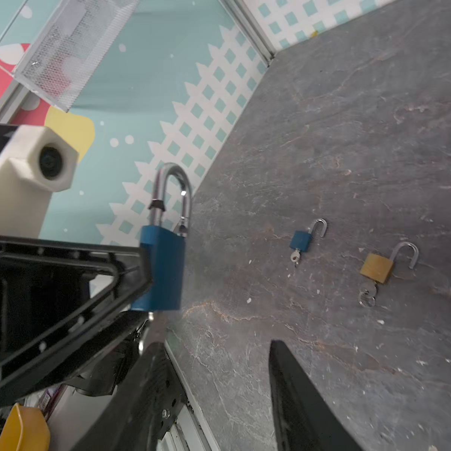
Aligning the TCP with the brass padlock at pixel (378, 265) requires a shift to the right.
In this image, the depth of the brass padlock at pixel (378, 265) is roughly 26.2 centimetres.
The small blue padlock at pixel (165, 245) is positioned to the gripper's left.
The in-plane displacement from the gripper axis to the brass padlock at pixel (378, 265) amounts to 17.0 centimetres to the right and 7.4 centimetres down.
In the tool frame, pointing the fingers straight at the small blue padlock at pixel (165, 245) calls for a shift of 2.3 centimetres to the left and 2.3 centimetres up.
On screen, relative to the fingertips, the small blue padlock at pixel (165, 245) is higher.
